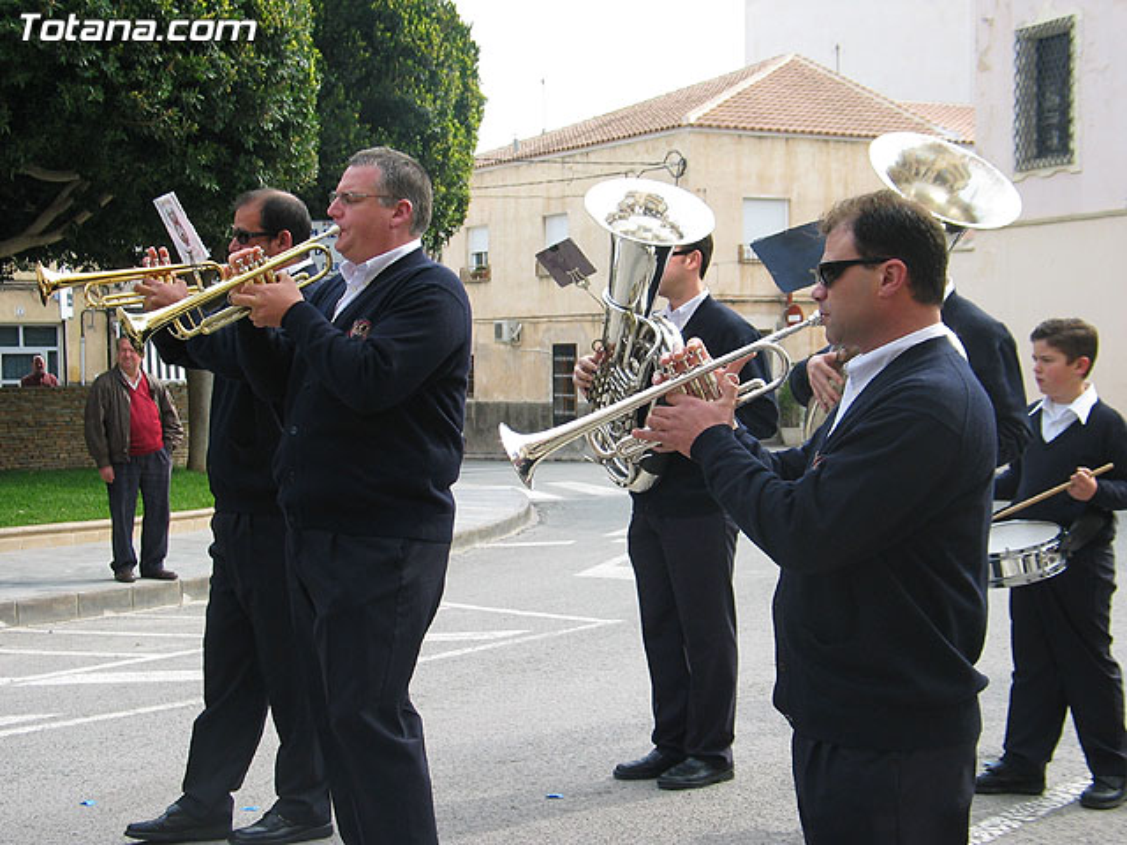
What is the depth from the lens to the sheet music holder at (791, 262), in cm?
447.3
